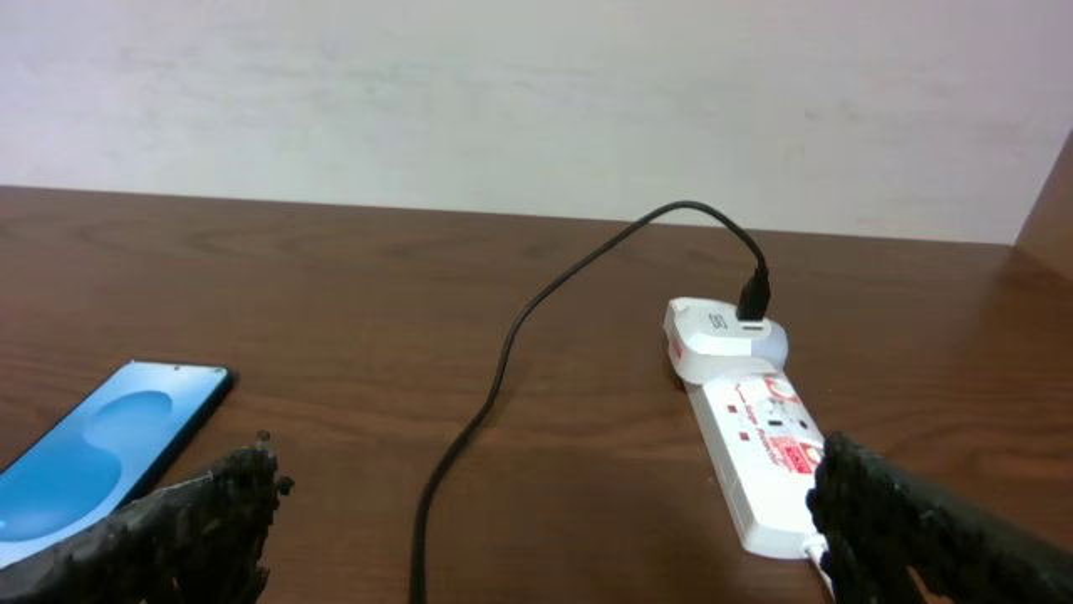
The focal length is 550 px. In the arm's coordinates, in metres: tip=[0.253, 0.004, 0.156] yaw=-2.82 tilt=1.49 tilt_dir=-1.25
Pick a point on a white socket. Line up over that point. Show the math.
White socket: at (753, 428)
Going straight down, the gripper lands: below the picture
Gap right in the picture ~ 0.127 m
Gap up in the picture ~ 0.166 m
Picture right, in the arm's axes = (cos(yaw), sin(yaw)) = (cos(-2.82), sin(-2.82)) = (-0.949, -0.316)
Picture up, in the arm's axes = (-sin(yaw), cos(yaw)) = (0.316, -0.949)
Move = gap right * picture right + gap up * picture up = 0.127 * (-0.949, -0.316) + 0.166 * (0.316, -0.949) = (-0.068, -0.198) m
New position = tip + move = (0.253, 0.004) + (-0.068, -0.198) = (0.185, -0.194) m
Distance to move = sqrt((-0.068)**2 + (-0.198)**2) = 0.209 m
Lined up before moving (within 0.02 m)? 0.209 >= 0.02, so no
